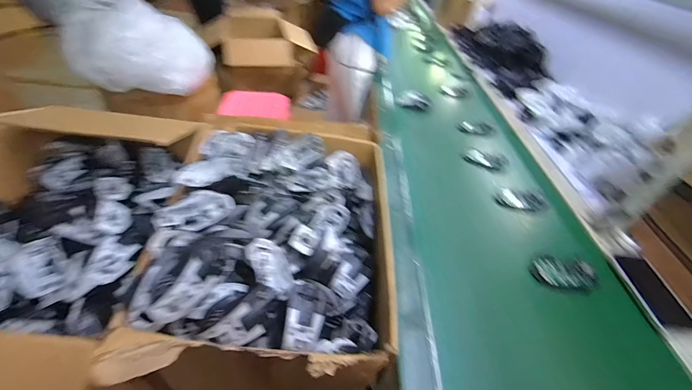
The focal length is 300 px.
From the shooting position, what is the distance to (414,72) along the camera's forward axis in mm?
1433

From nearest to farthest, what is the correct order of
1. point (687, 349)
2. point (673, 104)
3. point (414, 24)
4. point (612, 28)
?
point (687, 349) < point (673, 104) < point (612, 28) < point (414, 24)

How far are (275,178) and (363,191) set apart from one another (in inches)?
8.39

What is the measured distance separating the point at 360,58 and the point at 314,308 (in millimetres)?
1072

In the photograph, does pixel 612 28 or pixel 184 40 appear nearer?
pixel 612 28

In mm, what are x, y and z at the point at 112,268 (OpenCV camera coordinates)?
(-395, 125, 513)

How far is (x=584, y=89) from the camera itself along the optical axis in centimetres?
113.9

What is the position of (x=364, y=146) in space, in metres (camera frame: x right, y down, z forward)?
(0.046, -0.120, 0.753)

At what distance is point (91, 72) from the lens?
1.077m

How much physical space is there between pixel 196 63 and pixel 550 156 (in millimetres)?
1386

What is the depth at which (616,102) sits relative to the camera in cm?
101.5

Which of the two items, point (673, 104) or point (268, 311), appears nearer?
point (268, 311)

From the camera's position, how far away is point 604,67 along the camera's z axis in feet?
3.439

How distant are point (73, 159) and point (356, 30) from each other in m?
0.994

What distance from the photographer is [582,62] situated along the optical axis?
1.123m

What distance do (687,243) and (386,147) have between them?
2.066 ft

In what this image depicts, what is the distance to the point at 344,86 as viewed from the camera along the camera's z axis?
130.5 cm

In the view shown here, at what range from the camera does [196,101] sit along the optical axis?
1.546m

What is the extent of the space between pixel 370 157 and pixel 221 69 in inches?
59.55

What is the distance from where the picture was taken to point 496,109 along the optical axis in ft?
3.625

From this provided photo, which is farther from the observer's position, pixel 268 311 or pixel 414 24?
pixel 414 24

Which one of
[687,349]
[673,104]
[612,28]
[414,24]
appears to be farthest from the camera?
[414,24]

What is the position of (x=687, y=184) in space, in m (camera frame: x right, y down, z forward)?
(0.600, -0.018, 0.532)
